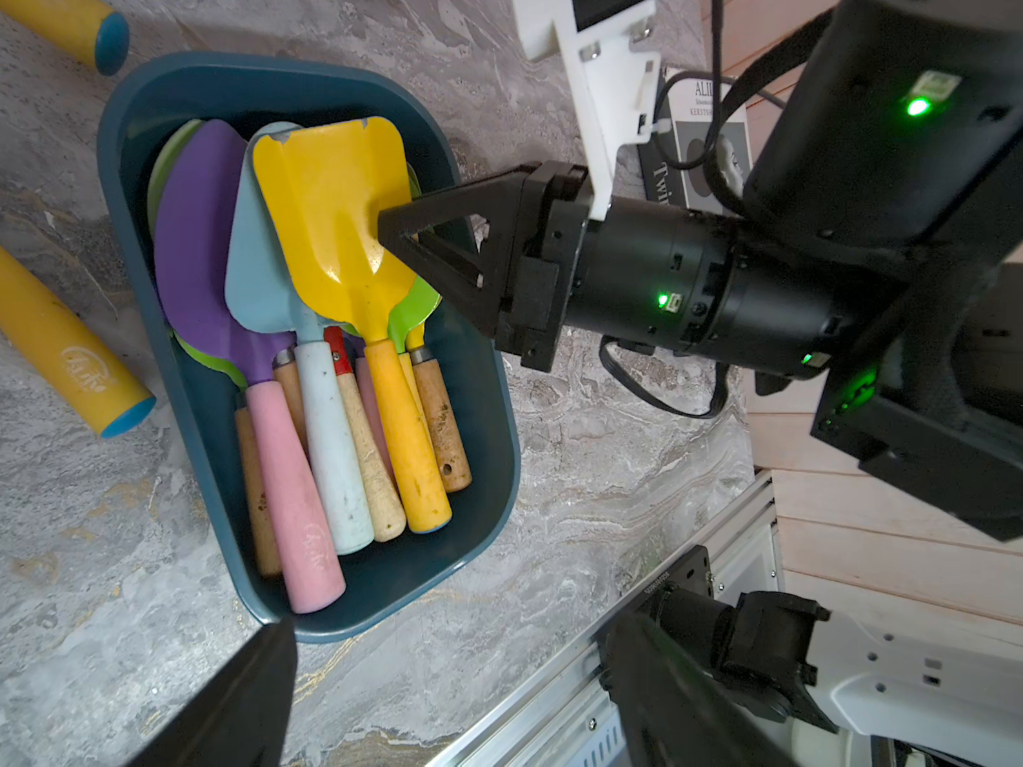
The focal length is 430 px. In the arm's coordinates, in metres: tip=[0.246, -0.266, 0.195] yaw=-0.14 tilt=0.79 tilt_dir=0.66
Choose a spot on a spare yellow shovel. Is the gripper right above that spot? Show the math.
Spare yellow shovel: at (15, 307)
Going straight down, the gripper lands at: (296, 524)
Offset right in the picture ≈ -0.101 m
Offset up in the picture ≈ 0.086 m
Picture right, in the arm's axes = (cos(yaw), sin(yaw)) = (cos(-0.14), sin(-0.14)) = (0.990, -0.140)
Picture up, in the arm's axes = (-sin(yaw), cos(yaw)) = (0.140, 0.990)
Move = offset right · picture right + offset up · picture up = -0.101 · (0.990, -0.140) + 0.086 · (0.140, 0.990) = (-0.088, 0.099) m
Goal = tip + move = (0.246, -0.266) + (-0.088, 0.099) = (0.158, -0.167) m
Distance to move = √((-0.088)² + 0.099²) = 0.132 m
Lined up (within 0.02 m)? 0.132 ≥ 0.02, so no
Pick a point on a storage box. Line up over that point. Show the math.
Storage box: at (489, 429)
Going straight down, the gripper lands at: (296, 524)
Offset right in the picture ≈ 0.118 m
Offset up in the picture ≈ 0.038 m
Picture right, in the arm's axes = (cos(yaw), sin(yaw)) = (cos(-0.14), sin(-0.14)) = (0.990, -0.140)
Picture up, in the arm's axes = (-sin(yaw), cos(yaw)) = (0.140, 0.990)
Move = offset right · picture right + offset up · picture up = 0.118 · (0.990, -0.140) + 0.038 · (0.140, 0.990) = (0.122, 0.021) m
Goal = tip + move = (0.246, -0.266) + (0.122, 0.021) = (0.368, -0.245) m
Distance to move = √(0.122² + 0.021²) = 0.124 m
Lined up before the move (within 0.02 m)? 0.124 ≥ 0.02, so no
